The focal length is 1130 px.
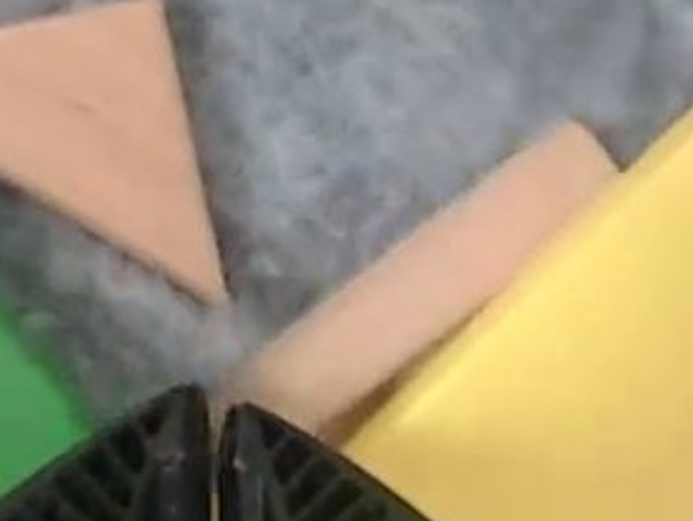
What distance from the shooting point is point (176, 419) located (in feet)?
0.39

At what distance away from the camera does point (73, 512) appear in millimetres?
103

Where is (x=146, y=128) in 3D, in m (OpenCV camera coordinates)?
(-0.022, -0.014, 0.122)

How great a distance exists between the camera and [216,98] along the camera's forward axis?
132 millimetres

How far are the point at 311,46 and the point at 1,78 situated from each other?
0.04 m

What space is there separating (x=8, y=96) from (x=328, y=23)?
3.9cm

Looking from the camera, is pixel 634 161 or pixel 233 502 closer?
pixel 233 502

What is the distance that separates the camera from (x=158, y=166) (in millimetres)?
123

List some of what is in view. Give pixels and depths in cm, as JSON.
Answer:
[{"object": "yellow triangle", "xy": [576, 407], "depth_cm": 13.4}, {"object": "square wooden tray", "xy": [426, 266], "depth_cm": 13.6}]

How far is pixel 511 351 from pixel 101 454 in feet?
0.16

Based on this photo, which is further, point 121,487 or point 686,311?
point 686,311

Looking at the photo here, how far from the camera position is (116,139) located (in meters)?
0.12

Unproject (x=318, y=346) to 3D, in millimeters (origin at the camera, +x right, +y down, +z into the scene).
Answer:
(-3, 10, 135)

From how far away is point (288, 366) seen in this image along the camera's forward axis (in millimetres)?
135

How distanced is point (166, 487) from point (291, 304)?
3.2cm

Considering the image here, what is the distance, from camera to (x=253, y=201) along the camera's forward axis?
13.4 centimetres

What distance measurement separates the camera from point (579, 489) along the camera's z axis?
0.14 metres
